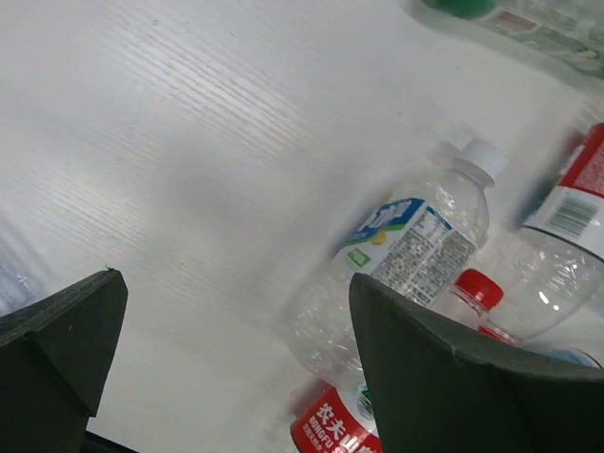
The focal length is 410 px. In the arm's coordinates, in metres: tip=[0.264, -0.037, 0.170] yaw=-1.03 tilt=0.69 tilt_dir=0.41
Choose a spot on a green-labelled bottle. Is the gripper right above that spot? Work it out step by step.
Green-labelled bottle: at (589, 32)
Where the gripper would land: (221, 210)
Gap right in the picture ≈ 0.227 m
Gap up in the picture ≈ 0.117 m
Picture right, in the arm's axes = (cos(yaw), sin(yaw)) = (cos(-1.03), sin(-1.03)) = (0.515, -0.857)
Picture up, in the arm's axes = (-sin(yaw), cos(yaw)) = (0.857, 0.515)
Move = gap right × picture right + gap up × picture up = 0.227 × (0.515, -0.857) + 0.117 × (0.857, 0.515) = (0.217, -0.134) m
New position = tip + move = (0.264, -0.037) + (0.217, -0.134) = (0.481, -0.171) m
Length of the move = √(0.217² + (-0.134)²) = 0.255 m
Lined up (within 0.02 m)? 0.255 ≥ 0.02, so no
